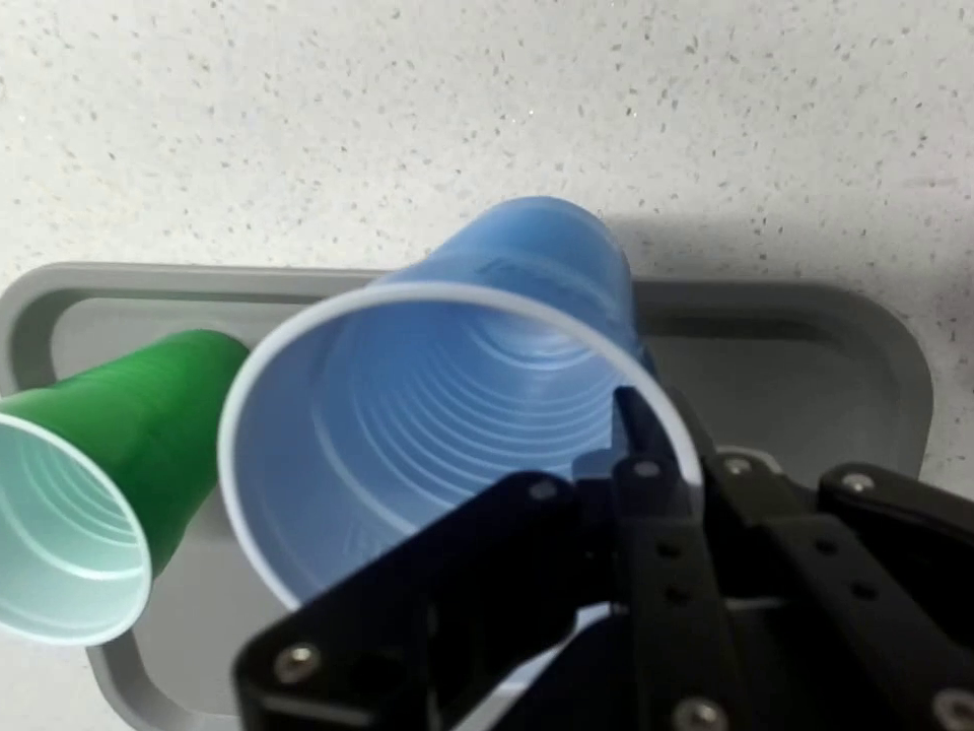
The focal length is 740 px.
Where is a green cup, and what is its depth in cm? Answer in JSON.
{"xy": [55, 483], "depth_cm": 29.9}
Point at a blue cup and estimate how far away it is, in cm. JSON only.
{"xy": [429, 384], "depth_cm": 21.4}
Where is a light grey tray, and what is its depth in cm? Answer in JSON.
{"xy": [789, 358], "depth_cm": 30.3}
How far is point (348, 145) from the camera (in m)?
0.299
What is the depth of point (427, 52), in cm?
27.9
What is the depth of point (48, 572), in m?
0.281
